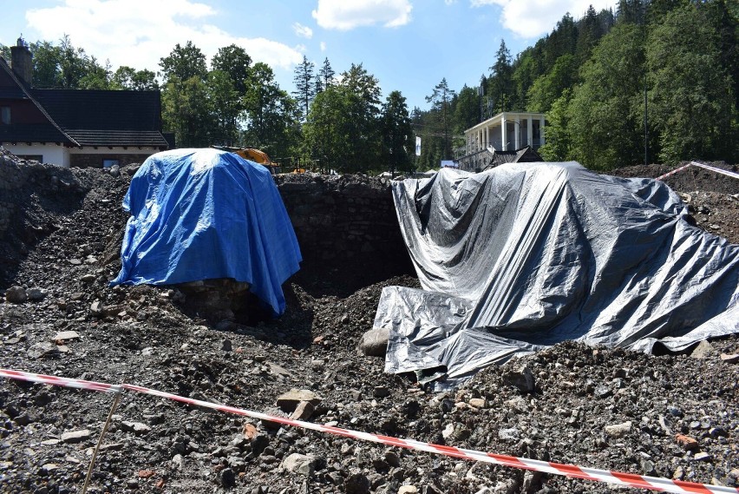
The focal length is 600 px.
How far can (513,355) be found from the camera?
230 inches

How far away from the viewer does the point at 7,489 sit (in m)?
3.37

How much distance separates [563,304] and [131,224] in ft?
19.1

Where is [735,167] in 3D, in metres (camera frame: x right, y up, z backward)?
(10.87, 2.35, -17.92)

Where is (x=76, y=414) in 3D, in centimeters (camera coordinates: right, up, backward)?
(-205, -117, -423)

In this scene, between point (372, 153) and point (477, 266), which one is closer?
point (477, 266)

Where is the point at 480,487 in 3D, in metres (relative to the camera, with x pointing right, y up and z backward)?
(0.65, -1.40, -3.52)

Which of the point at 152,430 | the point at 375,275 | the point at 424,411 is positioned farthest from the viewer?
the point at 375,275

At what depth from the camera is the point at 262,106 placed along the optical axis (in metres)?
39.7

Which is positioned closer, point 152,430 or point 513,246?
point 152,430

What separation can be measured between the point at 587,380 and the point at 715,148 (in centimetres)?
3036

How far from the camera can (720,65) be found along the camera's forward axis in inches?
1231

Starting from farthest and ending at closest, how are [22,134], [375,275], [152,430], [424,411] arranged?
[22,134] → [375,275] → [424,411] → [152,430]

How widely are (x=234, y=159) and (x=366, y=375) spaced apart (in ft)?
13.9

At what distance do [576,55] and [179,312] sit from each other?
64.3 meters

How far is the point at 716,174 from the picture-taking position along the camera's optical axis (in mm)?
16562

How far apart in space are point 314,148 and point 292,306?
25488 millimetres

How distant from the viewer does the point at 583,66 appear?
162 feet

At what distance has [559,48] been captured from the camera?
73000 millimetres

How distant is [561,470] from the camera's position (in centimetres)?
254

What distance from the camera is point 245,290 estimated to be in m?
8.13

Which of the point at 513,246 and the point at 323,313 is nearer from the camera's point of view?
the point at 513,246

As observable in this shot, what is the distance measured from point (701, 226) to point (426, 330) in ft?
14.4
